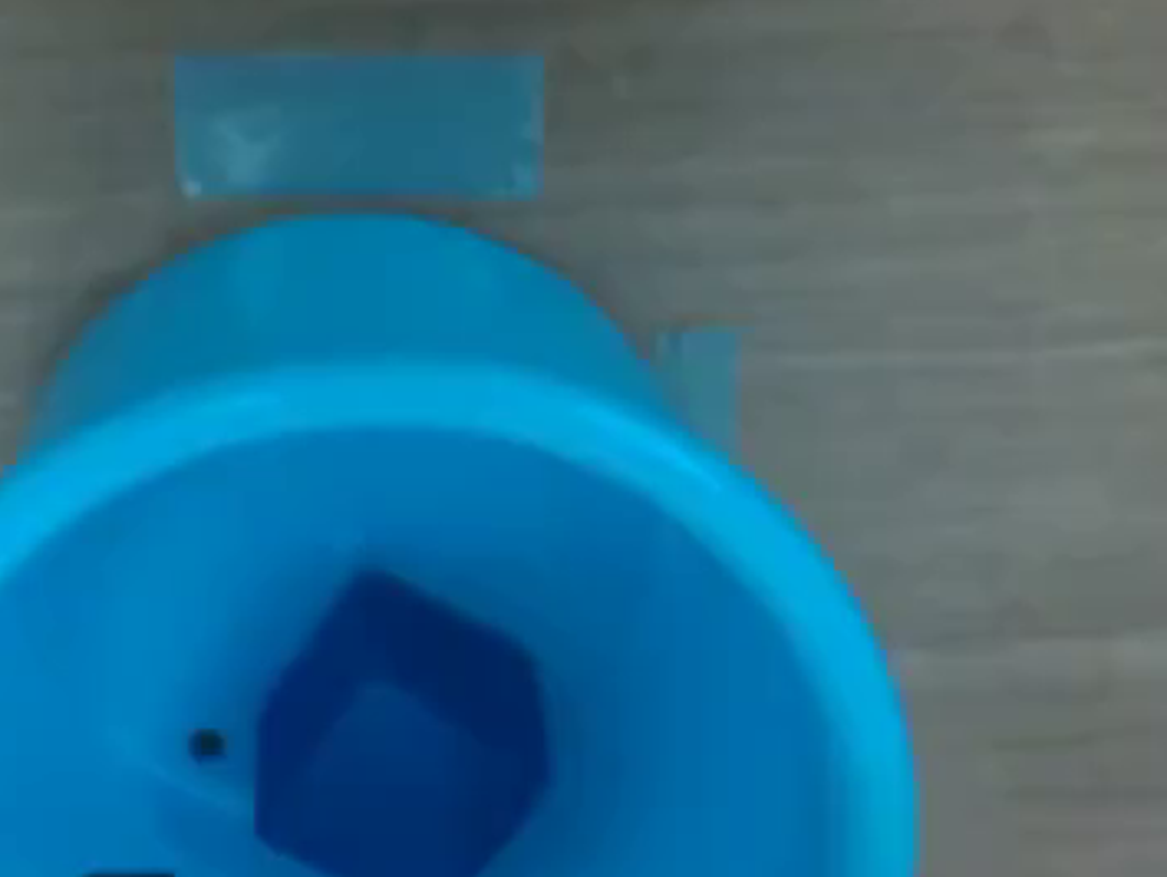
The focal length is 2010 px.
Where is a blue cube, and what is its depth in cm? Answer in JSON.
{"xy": [403, 769], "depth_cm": 23.1}
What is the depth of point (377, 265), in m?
0.221
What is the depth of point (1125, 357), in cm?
25.1
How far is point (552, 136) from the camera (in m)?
0.241
